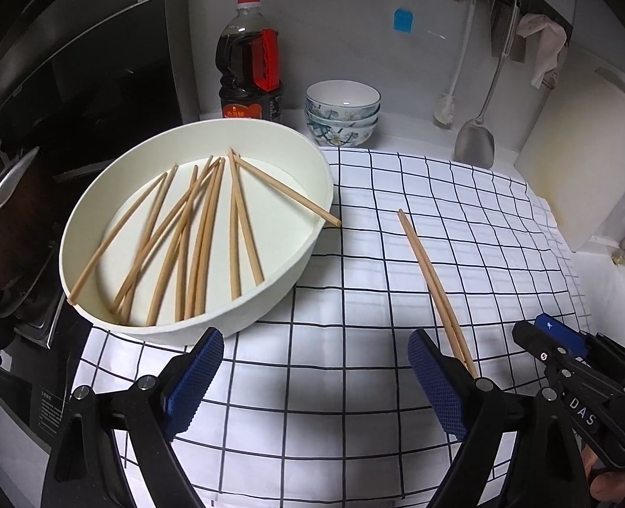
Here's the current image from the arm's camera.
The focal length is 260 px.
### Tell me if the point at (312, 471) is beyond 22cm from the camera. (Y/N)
N

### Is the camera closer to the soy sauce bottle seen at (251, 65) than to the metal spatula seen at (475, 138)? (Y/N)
Y

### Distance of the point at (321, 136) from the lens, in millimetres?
around 366mm

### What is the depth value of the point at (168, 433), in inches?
around 2.1in

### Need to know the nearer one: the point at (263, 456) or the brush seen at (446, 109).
the point at (263, 456)

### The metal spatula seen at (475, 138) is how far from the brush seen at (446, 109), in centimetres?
around 8.6cm

